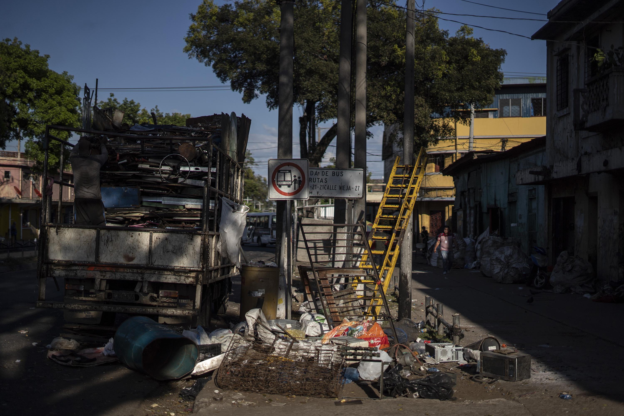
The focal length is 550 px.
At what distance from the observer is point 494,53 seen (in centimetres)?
2258

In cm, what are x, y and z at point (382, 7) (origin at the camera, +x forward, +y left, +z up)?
(2239, -286, 811)

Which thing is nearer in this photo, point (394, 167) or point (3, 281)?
point (394, 167)

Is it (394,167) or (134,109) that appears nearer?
(394,167)

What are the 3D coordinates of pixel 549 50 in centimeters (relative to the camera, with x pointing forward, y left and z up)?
(1689, -723, 481)

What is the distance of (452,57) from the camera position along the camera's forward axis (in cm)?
2212

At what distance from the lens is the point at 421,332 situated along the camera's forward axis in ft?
28.3

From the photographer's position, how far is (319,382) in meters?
5.48

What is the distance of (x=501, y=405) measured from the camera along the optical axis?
202 inches

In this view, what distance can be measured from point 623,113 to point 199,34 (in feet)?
57.7

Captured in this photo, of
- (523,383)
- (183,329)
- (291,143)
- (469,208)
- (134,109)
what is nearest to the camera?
(523,383)

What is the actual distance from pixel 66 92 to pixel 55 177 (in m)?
17.1

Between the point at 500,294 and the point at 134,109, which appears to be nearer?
the point at 500,294

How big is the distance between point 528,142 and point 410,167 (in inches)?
412

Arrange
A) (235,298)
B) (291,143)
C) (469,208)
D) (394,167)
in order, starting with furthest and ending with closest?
(469,208), (235,298), (394,167), (291,143)

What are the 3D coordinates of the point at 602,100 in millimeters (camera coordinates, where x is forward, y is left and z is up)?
(12633, -6619, 2459)

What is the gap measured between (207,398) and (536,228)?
16.2 metres

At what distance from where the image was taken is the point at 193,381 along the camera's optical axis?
20.1ft

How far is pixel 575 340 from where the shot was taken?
7.85 meters

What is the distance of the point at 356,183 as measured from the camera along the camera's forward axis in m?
8.84

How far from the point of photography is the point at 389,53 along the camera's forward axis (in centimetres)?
2144

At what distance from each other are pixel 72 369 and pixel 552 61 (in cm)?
1583

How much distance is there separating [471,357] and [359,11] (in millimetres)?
7832
